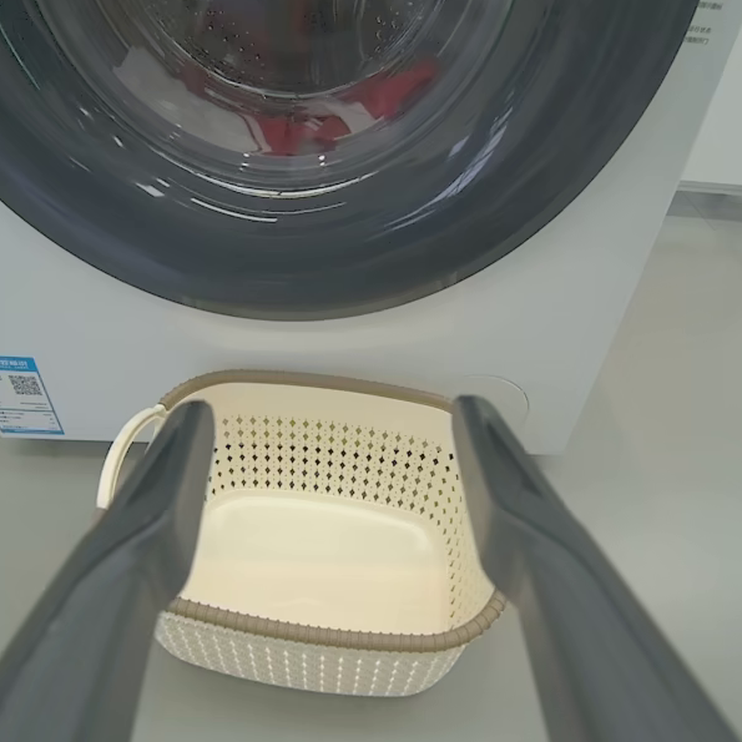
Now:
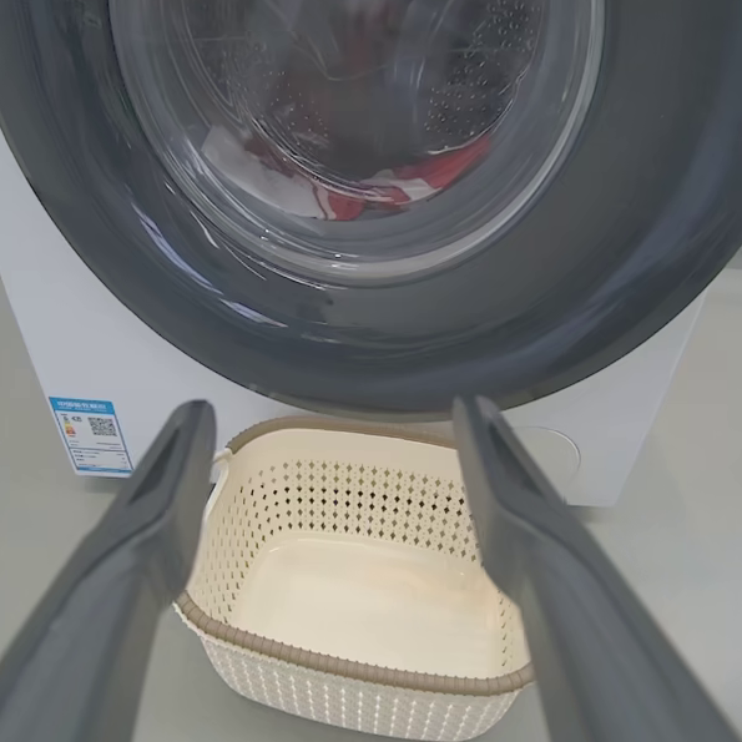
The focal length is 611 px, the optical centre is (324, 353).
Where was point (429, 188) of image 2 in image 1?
[370, 118]
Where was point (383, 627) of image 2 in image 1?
[331, 584]
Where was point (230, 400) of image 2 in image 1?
[159, 346]
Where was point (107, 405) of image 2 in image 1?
[29, 362]
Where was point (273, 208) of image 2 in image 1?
[201, 141]
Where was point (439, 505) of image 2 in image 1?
[386, 458]
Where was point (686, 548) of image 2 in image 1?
[632, 493]
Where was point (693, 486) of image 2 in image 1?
[639, 433]
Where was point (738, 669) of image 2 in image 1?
[681, 610]
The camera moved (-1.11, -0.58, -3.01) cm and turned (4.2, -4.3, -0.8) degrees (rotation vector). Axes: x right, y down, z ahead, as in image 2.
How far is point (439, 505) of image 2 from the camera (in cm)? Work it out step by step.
In image 1: (386, 458)
Lens distortion: small
Without the rotation = (386, 458) rotated by (-4.2, 4.3, 0.8) degrees = (432, 507)
Parallax in x = 432 - 439 = -7 px, too small to triangulate
Depth by eye ≈ 56.7 cm
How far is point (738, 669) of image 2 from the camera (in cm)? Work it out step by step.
In image 1: (681, 610)
Lens distortion: too large to triangulate
Depth by eye ≈ 51.4 cm
